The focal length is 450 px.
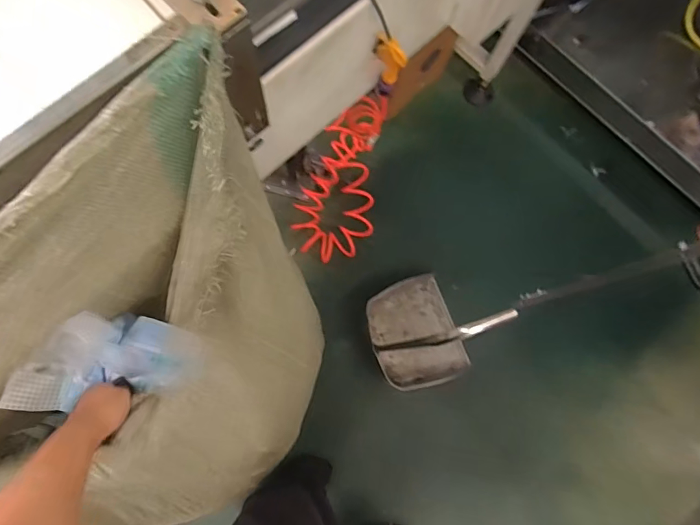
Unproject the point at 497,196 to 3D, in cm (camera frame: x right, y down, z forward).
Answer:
(54.5, -24.6, 170.4)

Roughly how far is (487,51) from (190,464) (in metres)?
1.27

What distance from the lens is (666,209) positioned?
1396 mm

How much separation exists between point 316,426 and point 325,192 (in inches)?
26.35

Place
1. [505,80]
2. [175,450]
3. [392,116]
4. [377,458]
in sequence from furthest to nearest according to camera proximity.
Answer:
[505,80]
[392,116]
[377,458]
[175,450]

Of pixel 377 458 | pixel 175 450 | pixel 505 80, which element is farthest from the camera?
pixel 505 80

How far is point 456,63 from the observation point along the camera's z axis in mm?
1451

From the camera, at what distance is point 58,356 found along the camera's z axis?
0.52m

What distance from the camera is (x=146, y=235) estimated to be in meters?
0.50

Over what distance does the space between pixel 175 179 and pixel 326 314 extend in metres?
0.84

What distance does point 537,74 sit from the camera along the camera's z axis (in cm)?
150.9

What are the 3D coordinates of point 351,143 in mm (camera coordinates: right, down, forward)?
(3, -352, 1335)

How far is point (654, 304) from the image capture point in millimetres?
1335

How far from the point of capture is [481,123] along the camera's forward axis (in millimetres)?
1663

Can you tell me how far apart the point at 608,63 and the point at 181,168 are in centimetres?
148.2

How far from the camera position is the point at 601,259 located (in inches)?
58.21

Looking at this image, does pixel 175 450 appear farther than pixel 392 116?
No

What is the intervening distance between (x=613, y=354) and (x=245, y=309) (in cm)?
118.8

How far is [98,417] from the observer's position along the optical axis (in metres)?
0.49

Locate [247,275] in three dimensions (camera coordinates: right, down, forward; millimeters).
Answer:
(-142, 19, 615)

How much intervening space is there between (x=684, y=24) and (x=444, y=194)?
32.62 inches

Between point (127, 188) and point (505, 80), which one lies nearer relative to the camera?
point (127, 188)

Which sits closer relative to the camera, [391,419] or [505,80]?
[391,419]
